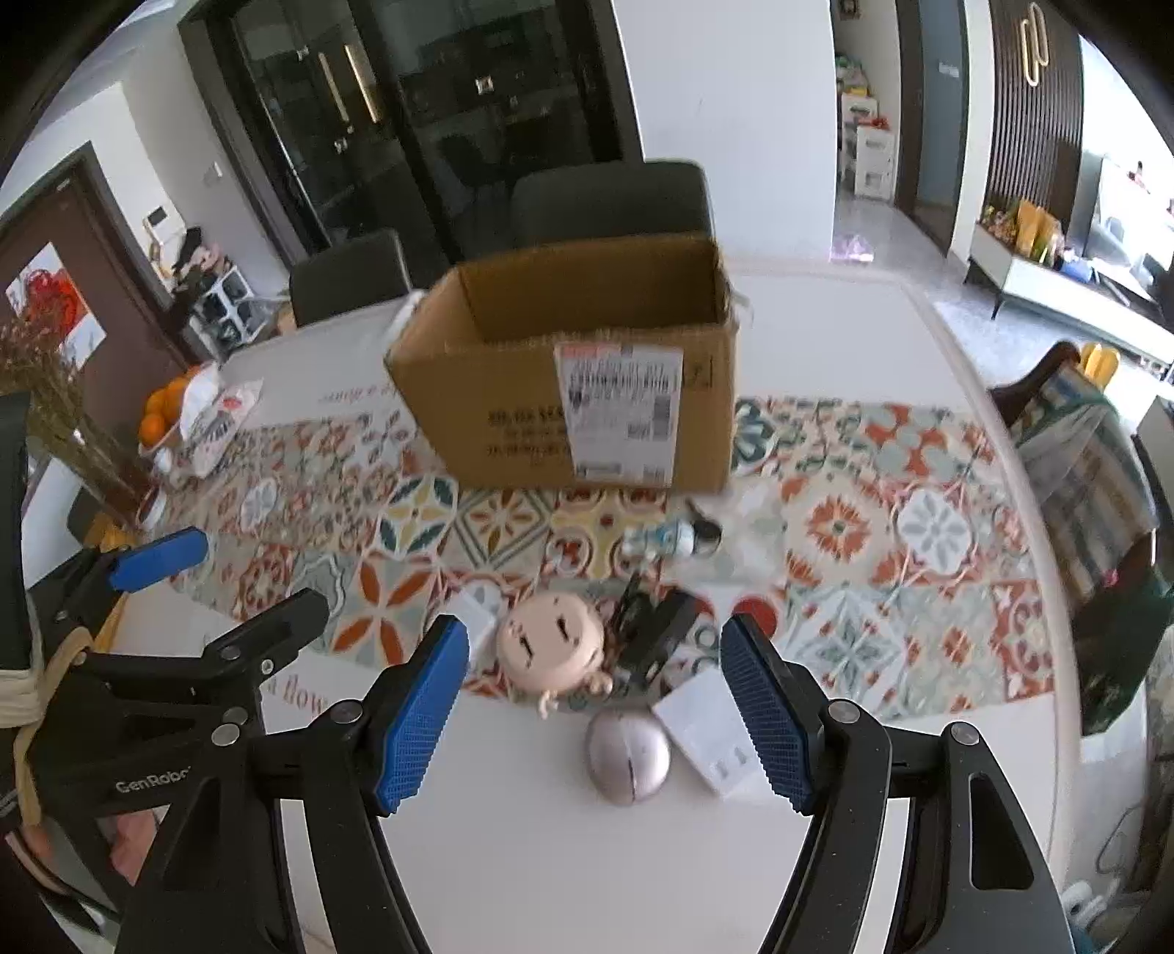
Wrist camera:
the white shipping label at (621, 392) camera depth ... 26.2 cm
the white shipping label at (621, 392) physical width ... 7.2 cm
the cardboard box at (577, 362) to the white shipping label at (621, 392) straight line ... 3.3 cm
